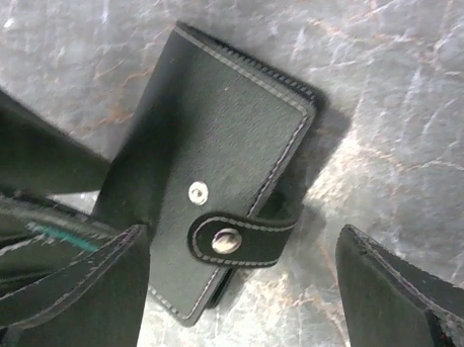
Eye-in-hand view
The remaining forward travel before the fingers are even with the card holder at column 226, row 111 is 1.7 in.
